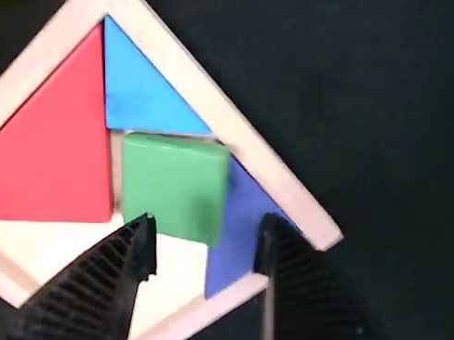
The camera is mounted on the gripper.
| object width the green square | 0.04 metres. |
